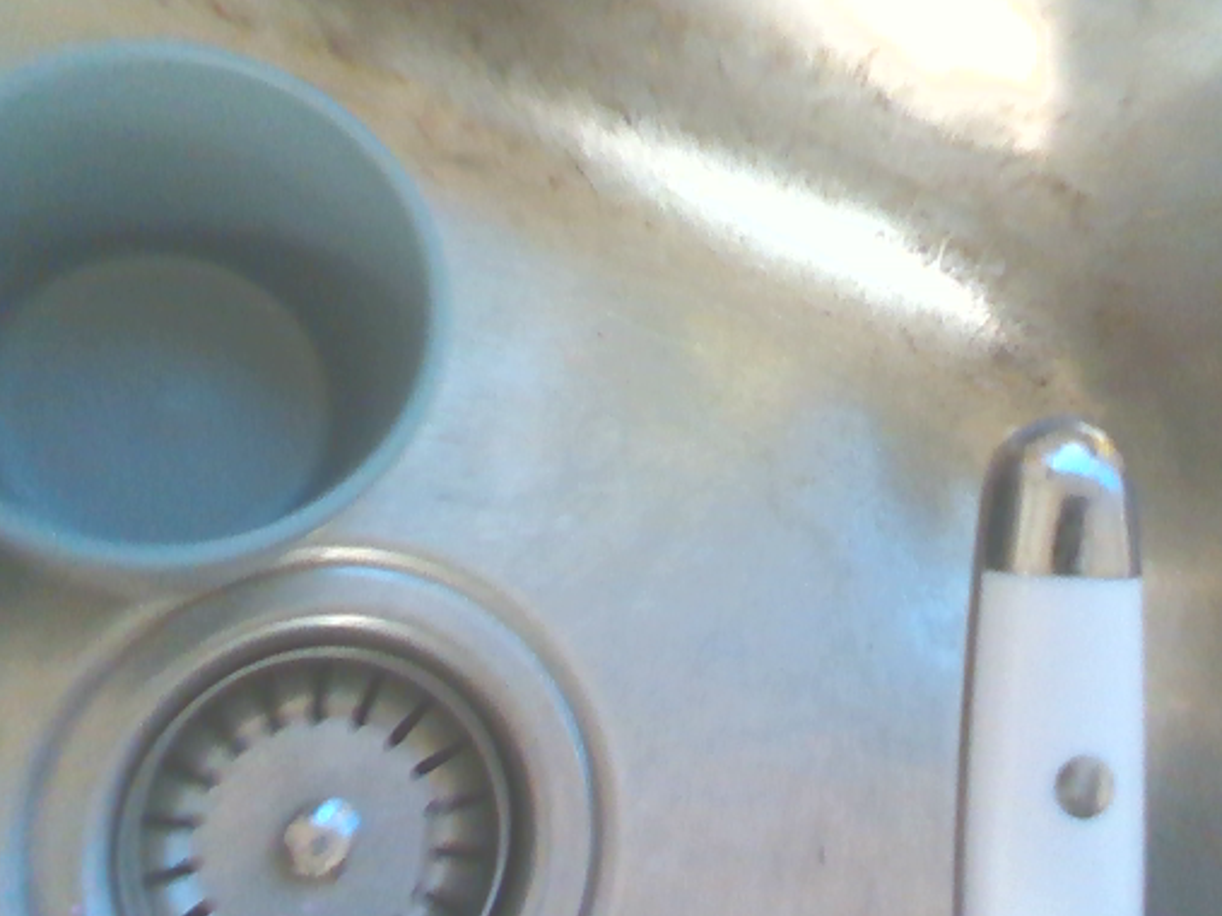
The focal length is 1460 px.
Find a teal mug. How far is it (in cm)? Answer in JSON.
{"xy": [150, 307], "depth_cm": 32.2}
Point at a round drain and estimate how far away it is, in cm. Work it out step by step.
Position in the image: (319, 828)
Endpoints: (27, 789), (594, 789)
Span in the image = 594 − 27 = 567 px
Physical span ≈ 11.7 cm
Depth = focal length × physical span / span in the image = 1460 × 11.7 / 567 = 30.1 cm
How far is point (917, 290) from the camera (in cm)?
38.3
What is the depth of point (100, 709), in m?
0.304
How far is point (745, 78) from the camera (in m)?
0.370
